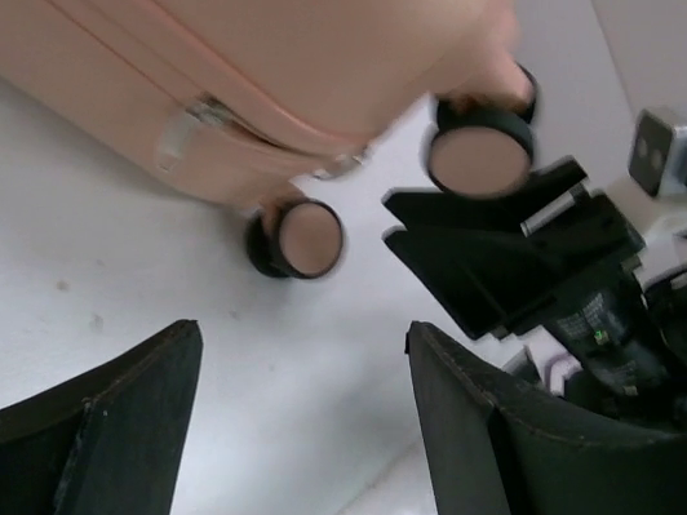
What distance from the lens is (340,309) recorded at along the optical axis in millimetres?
409

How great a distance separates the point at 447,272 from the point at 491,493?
21.5 cm

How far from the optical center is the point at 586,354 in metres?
0.314

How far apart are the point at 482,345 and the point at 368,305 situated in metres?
0.174

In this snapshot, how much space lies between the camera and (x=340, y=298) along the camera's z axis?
1.353ft

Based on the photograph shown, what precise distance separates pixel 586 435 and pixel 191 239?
0.300m

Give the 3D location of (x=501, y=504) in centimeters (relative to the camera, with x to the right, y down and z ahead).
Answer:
(2.3, 3.6, 7.4)

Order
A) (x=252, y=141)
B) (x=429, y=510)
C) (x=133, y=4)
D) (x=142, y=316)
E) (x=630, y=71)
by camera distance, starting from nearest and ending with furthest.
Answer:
1. (x=133, y=4)
2. (x=252, y=141)
3. (x=142, y=316)
4. (x=429, y=510)
5. (x=630, y=71)

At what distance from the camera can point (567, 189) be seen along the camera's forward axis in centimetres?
31.3

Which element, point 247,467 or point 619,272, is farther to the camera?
point 247,467

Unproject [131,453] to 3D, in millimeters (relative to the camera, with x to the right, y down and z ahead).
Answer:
(-41, 38, 93)

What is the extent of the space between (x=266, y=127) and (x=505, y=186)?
0.125 m

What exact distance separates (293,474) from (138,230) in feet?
0.626

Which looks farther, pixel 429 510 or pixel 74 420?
pixel 429 510

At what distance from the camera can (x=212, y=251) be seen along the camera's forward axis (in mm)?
340

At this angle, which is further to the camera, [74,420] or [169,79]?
[169,79]

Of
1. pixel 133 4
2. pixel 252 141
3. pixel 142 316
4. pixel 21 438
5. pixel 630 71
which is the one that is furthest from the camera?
pixel 630 71

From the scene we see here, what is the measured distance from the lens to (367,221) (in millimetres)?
461

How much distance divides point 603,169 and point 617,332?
482 mm

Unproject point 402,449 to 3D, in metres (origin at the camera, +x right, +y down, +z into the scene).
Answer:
(0.049, 0.160, 0.415)

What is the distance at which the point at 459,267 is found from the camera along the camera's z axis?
0.932ft

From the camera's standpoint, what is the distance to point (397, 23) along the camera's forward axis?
0.639 ft

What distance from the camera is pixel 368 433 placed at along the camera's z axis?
1.292 ft
